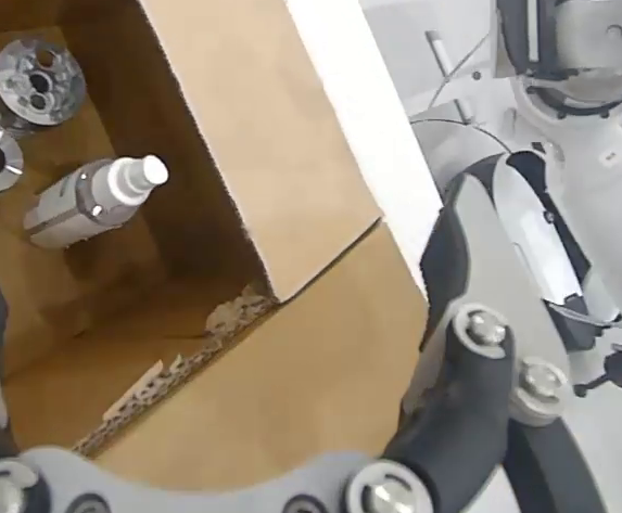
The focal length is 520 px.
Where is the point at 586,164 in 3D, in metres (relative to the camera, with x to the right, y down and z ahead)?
(0.194, -0.067, 0.405)

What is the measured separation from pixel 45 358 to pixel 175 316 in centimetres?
9.4

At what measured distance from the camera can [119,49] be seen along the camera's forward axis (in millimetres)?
331

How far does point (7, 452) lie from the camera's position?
0.220 feet

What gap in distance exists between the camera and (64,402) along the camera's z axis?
22.9 cm

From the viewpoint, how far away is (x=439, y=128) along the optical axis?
2.195 meters

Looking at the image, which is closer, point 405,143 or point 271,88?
point 271,88

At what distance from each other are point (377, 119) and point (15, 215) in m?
0.499

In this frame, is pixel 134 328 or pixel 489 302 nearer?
pixel 489 302

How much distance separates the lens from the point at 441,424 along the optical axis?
0.266ft

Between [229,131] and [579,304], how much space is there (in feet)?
6.360

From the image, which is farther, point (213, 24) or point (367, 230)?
point (367, 230)

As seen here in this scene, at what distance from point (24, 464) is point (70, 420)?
165 millimetres

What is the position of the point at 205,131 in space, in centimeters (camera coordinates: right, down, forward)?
(-4.9, -6.0, 24.4)

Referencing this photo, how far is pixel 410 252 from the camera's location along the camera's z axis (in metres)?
0.666

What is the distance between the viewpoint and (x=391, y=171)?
0.691 m

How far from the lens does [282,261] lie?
269 millimetres

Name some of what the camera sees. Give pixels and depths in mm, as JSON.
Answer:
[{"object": "small white bottle", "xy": [92, 201], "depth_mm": 256}, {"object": "flanged metal disc", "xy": [35, 84], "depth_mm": 281}]
